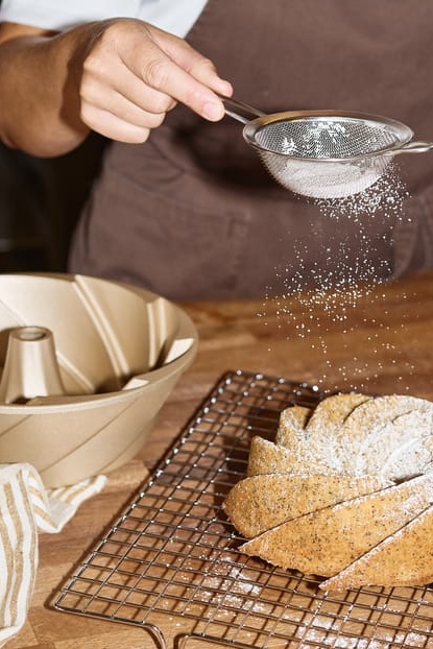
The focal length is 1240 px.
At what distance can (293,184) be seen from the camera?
1.11 metres

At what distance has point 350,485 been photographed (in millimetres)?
953

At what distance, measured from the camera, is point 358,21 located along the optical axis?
1.46m

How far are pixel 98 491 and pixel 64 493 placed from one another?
0.03 m

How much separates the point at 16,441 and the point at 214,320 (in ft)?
1.46

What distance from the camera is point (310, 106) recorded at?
150cm

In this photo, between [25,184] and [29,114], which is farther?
[25,184]

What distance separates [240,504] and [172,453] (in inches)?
5.0

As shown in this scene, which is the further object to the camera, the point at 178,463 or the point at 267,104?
the point at 267,104

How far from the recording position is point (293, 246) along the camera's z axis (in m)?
1.56

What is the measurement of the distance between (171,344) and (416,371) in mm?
312

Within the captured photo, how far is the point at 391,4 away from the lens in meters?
1.46

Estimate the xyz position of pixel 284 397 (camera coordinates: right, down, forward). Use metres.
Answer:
(0.07, 0.07, 1.22)

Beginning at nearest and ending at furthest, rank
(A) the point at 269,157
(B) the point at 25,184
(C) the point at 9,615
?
(C) the point at 9,615
(A) the point at 269,157
(B) the point at 25,184

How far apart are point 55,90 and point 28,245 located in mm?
1844

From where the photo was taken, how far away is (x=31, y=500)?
987mm

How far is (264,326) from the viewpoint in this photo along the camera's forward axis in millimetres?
1402

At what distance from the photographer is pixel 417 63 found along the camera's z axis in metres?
1.51

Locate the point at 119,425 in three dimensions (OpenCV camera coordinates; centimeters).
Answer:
(-8, 8, 104)

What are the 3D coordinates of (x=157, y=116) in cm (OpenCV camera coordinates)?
(-5, -18, 104)

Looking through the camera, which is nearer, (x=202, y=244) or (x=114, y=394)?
(x=114, y=394)

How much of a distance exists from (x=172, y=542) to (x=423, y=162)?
31.3 inches

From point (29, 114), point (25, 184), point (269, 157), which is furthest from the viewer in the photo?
point (25, 184)
